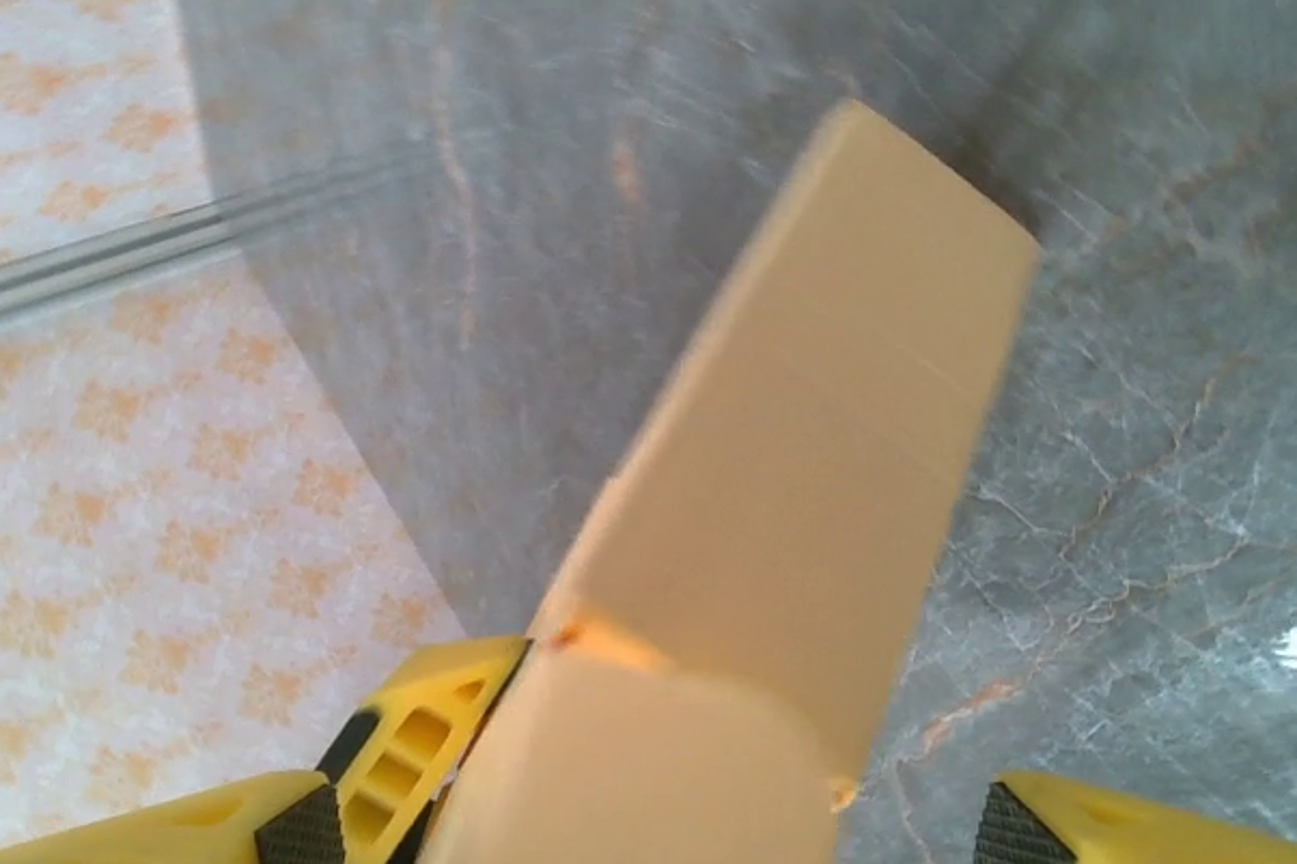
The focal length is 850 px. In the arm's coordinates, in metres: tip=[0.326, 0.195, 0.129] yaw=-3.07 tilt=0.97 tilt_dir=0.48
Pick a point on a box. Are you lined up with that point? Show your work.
Box: at (647, 843)
Where the gripper would land if it went straight down: (658, 807)
Offset right in the picture ≈ 0.002 m
Offset up in the picture ≈ -0.005 m
Picture right, in the arm's axes = (cos(yaw), sin(yaw)) = (cos(-3.07), sin(-3.07)) = (-0.997, -0.072)
Picture up, in the arm's axes = (-sin(yaw), cos(yaw)) = (0.072, -0.997)
Move = offset right × picture right + offset up × picture up = 0.002 × (-0.997, -0.072) + (-0.005) × (0.072, -0.997) = (-0.002, 0.005) m
Goal = tip + move = (0.326, 0.195) + (-0.002, 0.005) = (0.324, 0.200) m
Length of the move = √((-0.002)² + 0.005²) = 0.005 m
Lined up (within 0.02 m)? 0.005 < 0.02, so yes
